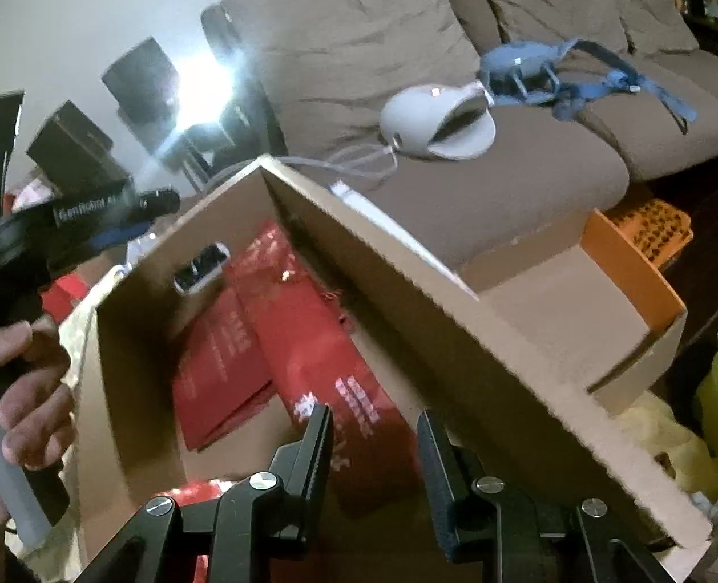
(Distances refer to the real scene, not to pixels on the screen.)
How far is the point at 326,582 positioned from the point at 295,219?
309 millimetres

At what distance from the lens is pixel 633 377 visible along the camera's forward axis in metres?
0.370

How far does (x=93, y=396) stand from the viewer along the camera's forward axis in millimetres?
207

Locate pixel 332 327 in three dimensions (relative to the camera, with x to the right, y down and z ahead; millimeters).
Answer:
(-18, 24, 234)

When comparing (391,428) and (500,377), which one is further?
(391,428)

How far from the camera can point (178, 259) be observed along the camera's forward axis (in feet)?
1.048

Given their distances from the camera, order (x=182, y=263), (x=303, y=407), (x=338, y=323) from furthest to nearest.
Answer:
(x=182, y=263) > (x=338, y=323) > (x=303, y=407)

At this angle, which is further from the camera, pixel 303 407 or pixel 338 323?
pixel 338 323

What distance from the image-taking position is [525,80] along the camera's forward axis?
620 mm

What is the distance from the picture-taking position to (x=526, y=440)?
119mm

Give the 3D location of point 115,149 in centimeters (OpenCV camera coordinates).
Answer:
(-83.2, -50.7, 91.2)

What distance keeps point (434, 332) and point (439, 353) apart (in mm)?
21

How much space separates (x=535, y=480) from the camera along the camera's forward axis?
0.451 ft

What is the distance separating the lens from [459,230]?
1.591 ft

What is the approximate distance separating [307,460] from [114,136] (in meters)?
1.279

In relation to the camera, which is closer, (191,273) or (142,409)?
(142,409)

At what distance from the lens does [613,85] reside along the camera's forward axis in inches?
19.92

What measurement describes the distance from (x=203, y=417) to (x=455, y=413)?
7.63 inches

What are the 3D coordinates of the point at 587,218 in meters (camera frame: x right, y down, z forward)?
(0.397, -0.139, 0.513)

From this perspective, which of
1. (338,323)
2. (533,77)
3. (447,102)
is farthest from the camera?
(533,77)

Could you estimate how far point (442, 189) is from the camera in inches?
20.90

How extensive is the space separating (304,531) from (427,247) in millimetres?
446

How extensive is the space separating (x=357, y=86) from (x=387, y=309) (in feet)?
2.188
